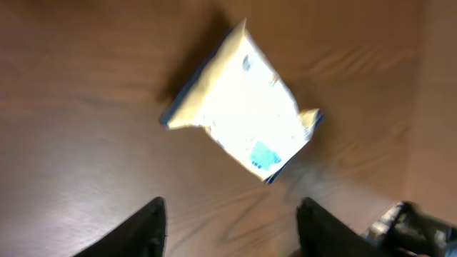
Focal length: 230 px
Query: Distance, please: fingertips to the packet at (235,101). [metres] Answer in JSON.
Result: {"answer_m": 0.165}
